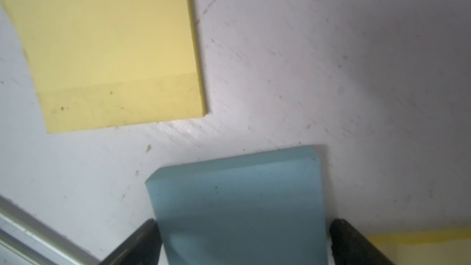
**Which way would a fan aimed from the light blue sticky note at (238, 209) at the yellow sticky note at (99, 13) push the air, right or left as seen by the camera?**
left

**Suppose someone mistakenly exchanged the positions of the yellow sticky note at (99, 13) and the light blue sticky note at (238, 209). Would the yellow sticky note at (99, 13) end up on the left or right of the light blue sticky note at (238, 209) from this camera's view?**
right

